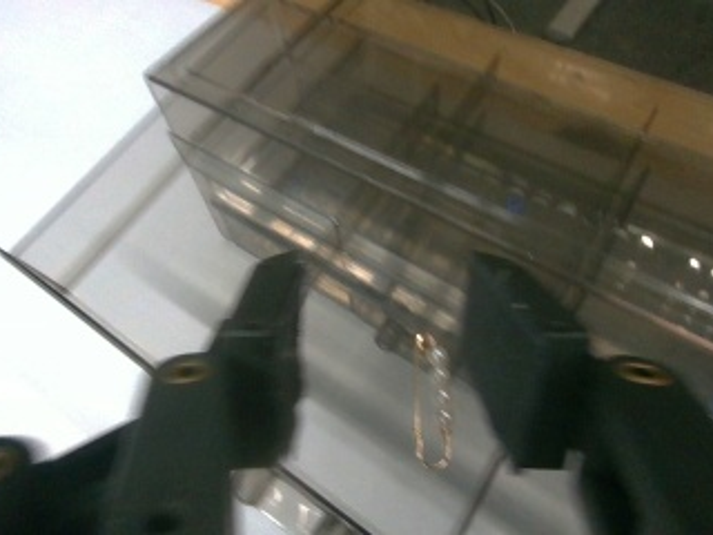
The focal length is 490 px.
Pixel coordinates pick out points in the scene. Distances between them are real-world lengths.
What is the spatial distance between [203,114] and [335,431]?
13.7 centimetres

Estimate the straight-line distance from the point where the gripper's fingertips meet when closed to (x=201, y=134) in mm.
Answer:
97

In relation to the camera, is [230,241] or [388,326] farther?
[230,241]

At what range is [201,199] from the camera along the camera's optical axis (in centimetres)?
26.9

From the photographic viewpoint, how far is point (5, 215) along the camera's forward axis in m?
0.267

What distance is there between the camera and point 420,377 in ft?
0.714

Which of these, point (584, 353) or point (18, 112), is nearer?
point (584, 353)

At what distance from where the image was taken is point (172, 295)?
241 mm

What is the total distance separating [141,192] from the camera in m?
0.272

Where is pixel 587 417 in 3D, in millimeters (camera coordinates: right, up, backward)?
(33, -22, -71)

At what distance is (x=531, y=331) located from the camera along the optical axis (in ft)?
0.239

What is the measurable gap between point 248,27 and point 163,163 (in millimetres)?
130

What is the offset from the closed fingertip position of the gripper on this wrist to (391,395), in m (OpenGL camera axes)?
(0.011, -0.050, -0.102)

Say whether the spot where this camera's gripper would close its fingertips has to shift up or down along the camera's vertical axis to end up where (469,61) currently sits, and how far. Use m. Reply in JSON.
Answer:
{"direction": "up", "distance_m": 0.104}

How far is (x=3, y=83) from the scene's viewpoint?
0.321 m

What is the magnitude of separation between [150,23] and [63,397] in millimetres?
273

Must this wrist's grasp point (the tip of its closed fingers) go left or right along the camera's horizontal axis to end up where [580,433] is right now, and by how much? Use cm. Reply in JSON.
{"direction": "right", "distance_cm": 2.9}

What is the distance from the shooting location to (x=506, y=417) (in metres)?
0.081

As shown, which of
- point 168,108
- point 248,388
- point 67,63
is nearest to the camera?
point 248,388

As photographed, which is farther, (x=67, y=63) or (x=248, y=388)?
(x=67, y=63)

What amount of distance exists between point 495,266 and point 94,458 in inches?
2.90

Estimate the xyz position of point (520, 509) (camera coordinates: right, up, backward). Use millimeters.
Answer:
(64, -95, -192)

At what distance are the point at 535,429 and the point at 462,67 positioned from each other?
201mm

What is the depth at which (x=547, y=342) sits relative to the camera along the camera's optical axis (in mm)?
70

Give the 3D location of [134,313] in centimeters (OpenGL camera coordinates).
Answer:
(-11.0, -2.3, -23.6)

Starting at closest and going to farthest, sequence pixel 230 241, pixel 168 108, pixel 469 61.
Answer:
pixel 168 108 → pixel 469 61 → pixel 230 241

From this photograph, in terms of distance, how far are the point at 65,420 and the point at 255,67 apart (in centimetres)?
17.5
